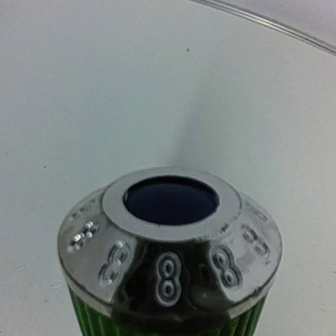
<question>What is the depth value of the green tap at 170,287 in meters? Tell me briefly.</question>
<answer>0.048 metres, roughly.</answer>
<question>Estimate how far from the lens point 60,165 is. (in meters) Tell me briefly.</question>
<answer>It's about 0.271 metres away.</answer>
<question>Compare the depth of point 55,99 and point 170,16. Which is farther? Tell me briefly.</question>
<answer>Point 170,16, by depth.</answer>
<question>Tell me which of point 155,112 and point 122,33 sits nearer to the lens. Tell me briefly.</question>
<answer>Point 155,112 is closer to the camera.</answer>
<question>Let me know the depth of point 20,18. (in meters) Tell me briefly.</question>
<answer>Roughly 0.357 metres from the viewpoint.</answer>
